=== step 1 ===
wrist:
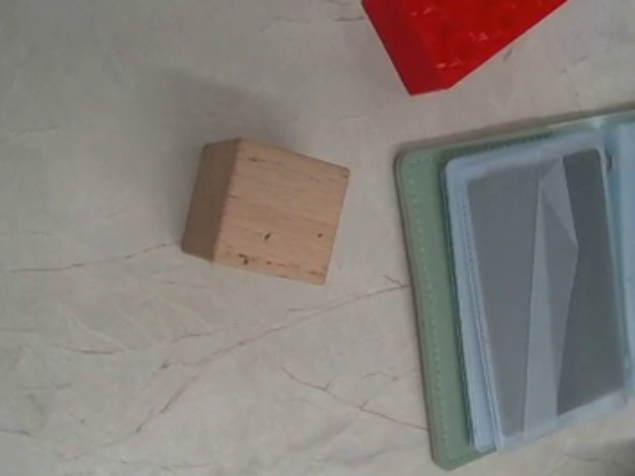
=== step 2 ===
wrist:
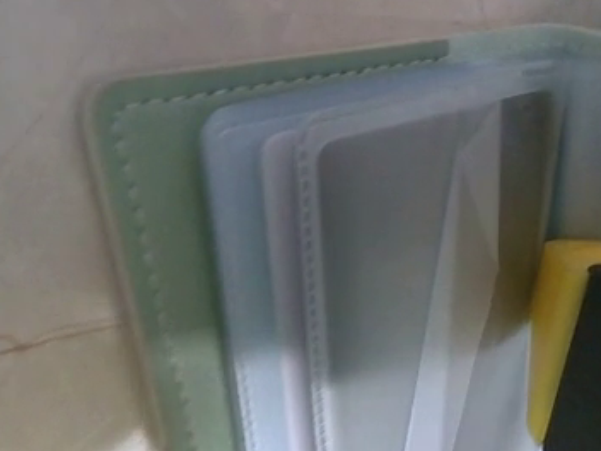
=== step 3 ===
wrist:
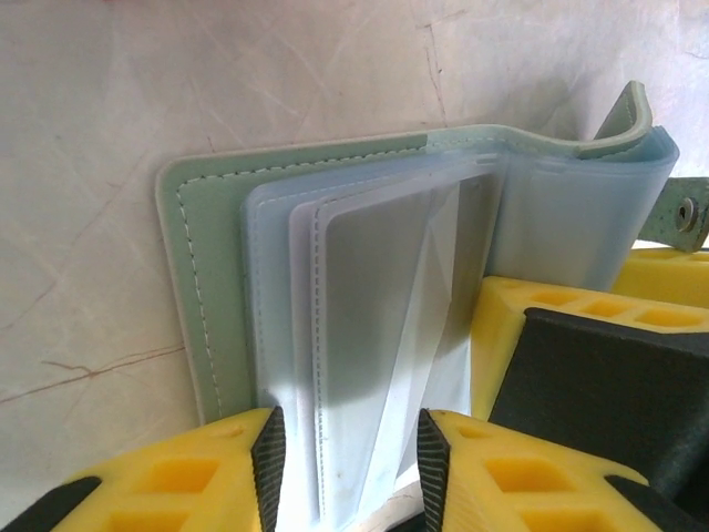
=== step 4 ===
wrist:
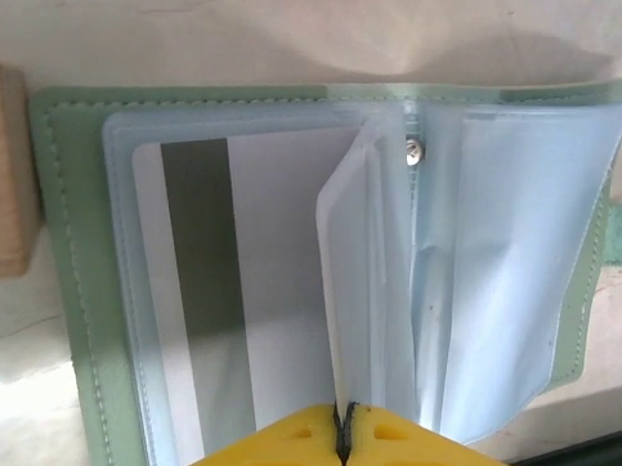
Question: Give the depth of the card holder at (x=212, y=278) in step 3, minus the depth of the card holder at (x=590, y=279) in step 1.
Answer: -6.4 inches.

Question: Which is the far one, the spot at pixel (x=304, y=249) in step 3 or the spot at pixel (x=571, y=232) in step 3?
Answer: The spot at pixel (x=571, y=232) in step 3.

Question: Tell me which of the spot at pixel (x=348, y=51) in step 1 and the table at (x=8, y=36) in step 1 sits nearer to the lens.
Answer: The table at (x=8, y=36) in step 1.

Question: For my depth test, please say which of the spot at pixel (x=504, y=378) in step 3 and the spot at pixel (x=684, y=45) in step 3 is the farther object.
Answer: The spot at pixel (x=684, y=45) in step 3.

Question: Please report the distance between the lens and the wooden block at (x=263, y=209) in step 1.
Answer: 6.6 inches.

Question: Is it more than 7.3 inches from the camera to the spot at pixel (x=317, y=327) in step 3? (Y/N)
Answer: N.

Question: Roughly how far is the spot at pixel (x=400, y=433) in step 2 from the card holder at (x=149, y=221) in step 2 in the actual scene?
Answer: 2.4 inches.

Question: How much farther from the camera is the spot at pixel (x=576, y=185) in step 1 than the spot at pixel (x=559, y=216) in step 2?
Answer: 4.4 inches.

